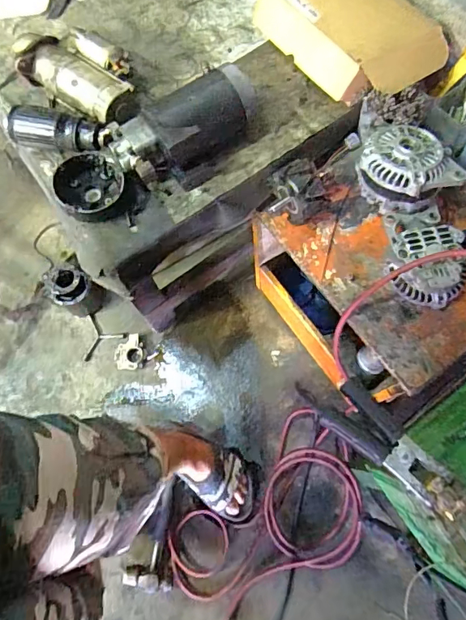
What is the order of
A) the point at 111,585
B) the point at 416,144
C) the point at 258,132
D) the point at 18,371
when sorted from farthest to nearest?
the point at 18,371 > the point at 111,585 > the point at 258,132 > the point at 416,144

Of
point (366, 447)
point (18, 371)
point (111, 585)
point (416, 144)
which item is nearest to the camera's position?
point (366, 447)

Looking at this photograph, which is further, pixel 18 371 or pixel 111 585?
pixel 18 371

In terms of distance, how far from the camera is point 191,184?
0.77 meters

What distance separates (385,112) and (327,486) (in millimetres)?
847

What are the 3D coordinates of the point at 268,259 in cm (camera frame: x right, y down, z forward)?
(8.7, -13.4, 109.9)

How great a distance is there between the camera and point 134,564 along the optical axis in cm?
112.9

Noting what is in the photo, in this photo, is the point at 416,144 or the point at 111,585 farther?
the point at 111,585

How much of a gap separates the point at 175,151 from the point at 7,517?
0.51 meters

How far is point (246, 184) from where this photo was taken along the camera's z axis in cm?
76.7

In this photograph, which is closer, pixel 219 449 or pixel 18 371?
pixel 219 449

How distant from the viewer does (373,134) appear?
2.434 feet

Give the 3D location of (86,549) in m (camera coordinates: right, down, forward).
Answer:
(-0.171, 0.271, 0.596)

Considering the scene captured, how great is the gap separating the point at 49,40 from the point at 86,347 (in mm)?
779

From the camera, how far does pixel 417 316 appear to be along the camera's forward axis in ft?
2.52

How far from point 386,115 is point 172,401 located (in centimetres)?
86.4

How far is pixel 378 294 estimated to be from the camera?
77.4cm

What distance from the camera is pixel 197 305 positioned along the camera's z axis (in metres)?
1.30

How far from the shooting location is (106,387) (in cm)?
125.9

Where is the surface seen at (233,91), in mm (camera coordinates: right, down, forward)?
(1, -356, 684)

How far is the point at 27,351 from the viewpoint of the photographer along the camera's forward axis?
1311 millimetres

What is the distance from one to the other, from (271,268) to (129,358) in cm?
45.9

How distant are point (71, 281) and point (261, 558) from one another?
0.78 metres
